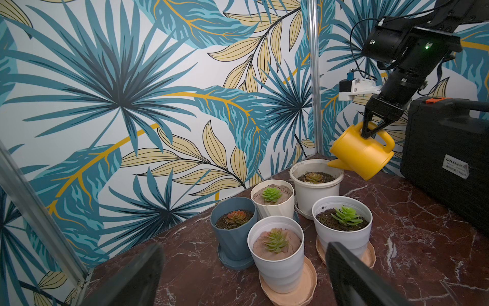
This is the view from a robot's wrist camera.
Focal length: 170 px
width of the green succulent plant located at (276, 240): 0.059 metres
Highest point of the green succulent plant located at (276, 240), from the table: 0.108 metres
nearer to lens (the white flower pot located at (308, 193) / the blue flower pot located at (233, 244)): the blue flower pot
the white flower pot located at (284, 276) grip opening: 0.116 metres
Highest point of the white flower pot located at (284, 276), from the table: 0.113 metres
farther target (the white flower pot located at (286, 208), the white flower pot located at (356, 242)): the white flower pot located at (286, 208)
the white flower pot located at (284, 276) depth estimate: 0.360 metres
